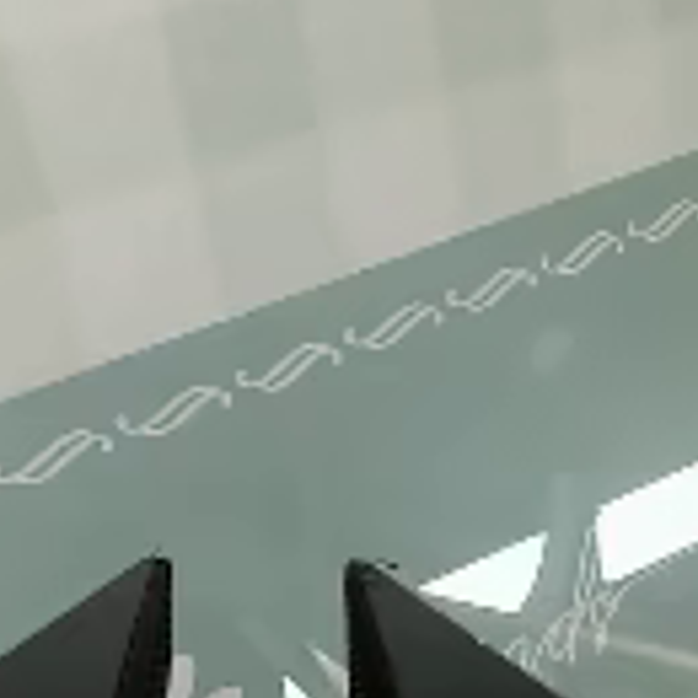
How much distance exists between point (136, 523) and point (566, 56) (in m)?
0.182

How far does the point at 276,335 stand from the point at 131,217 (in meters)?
0.052

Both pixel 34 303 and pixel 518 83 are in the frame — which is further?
pixel 518 83

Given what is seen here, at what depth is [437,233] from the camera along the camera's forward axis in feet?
1.197

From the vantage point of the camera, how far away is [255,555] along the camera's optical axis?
348 millimetres

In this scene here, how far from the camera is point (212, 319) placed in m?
0.331

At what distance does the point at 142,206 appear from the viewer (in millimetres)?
316

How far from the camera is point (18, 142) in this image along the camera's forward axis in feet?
0.975

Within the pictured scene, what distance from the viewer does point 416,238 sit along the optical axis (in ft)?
1.186

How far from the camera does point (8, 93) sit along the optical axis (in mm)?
294

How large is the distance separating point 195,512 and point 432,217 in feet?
0.345

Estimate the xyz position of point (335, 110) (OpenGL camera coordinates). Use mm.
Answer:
(-4, 63, -341)

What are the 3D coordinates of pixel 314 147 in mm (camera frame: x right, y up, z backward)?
(-9, 53, -339)

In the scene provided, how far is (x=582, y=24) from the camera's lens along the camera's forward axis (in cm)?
38.1

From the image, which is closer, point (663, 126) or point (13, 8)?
point (13, 8)

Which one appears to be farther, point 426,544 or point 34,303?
point 426,544

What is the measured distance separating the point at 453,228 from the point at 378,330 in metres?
0.037

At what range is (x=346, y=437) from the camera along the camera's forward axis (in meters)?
0.359

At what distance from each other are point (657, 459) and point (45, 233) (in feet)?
0.722

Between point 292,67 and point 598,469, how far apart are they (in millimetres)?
165

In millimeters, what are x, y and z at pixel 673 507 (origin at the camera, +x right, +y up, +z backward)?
(108, -53, -433)
